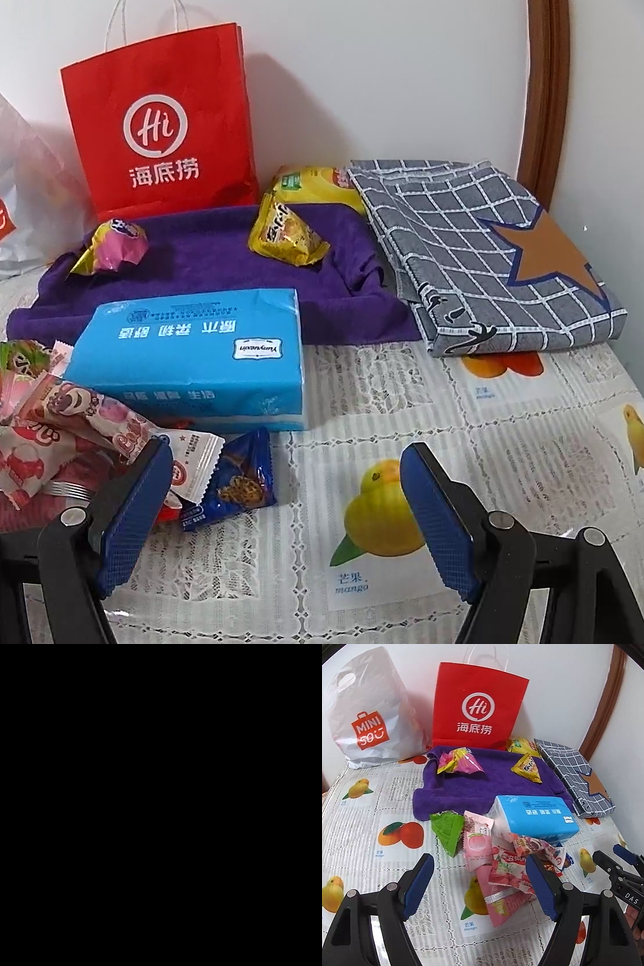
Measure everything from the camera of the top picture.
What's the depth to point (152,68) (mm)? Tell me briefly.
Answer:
The range from the camera to point (152,68) is 302 mm.
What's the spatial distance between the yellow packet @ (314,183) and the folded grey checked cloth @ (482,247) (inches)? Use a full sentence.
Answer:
The estimated distance from the folded grey checked cloth @ (482,247) to the yellow packet @ (314,183) is 9 in.
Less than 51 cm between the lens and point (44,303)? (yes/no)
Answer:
Yes
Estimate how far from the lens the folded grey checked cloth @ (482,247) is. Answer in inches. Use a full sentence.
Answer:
Measured from the camera, the folded grey checked cloth @ (482,247) is 15 in away.
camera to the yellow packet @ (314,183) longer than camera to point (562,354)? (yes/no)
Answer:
Yes
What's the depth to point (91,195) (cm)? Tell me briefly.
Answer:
The z-distance from the camera to point (91,195) is 39 cm.
